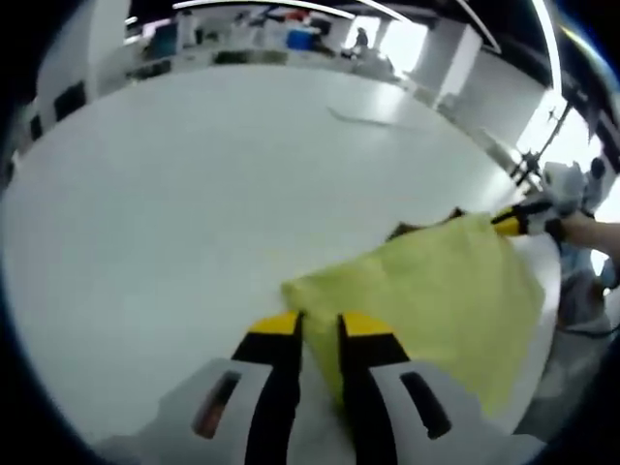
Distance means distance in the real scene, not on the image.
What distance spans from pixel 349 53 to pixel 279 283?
2.780 metres

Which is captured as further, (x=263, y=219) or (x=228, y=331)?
(x=263, y=219)

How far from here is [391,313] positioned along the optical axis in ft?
0.424

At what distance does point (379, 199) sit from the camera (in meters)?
0.218

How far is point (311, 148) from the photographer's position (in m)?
0.251

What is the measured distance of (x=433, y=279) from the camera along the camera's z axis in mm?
158

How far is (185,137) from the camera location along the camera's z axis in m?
0.219

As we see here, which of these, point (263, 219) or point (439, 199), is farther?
point (439, 199)

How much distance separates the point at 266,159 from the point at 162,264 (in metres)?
0.155

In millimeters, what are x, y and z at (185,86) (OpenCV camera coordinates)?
(-348, -370, 363)

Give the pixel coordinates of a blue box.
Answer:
(299, 39)

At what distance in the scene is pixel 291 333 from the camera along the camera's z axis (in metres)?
0.090

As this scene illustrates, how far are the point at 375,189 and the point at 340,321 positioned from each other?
0.537 ft

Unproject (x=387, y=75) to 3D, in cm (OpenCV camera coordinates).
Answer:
(81.4, -178.1, 183.2)

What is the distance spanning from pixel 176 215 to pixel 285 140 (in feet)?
0.543

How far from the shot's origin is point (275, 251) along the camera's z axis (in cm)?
15.1

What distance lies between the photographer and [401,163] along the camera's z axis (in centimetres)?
28.9

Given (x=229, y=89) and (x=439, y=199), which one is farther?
(x=229, y=89)
